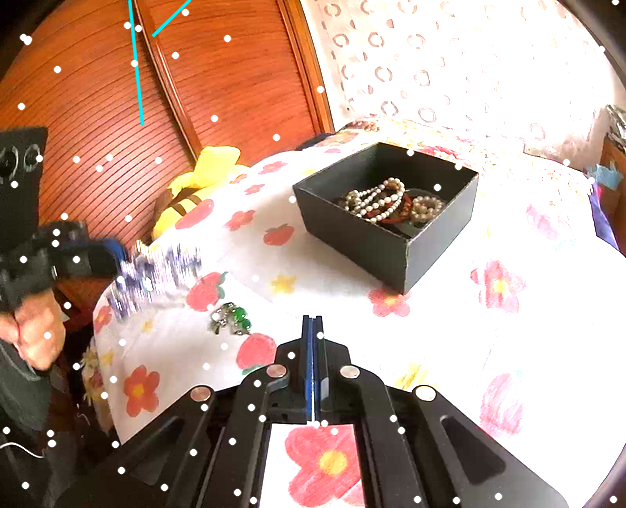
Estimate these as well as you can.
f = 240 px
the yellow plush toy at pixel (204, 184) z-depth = 25 in.
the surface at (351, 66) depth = 60 in.
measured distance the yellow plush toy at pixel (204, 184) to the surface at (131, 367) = 23 in.
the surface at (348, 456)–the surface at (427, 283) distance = 5 in.
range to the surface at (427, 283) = 7 in.
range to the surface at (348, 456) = 4 in.
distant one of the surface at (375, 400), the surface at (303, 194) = The surface at (303, 194).
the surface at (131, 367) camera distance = 7 in.
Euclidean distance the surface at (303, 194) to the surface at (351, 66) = 83 in.
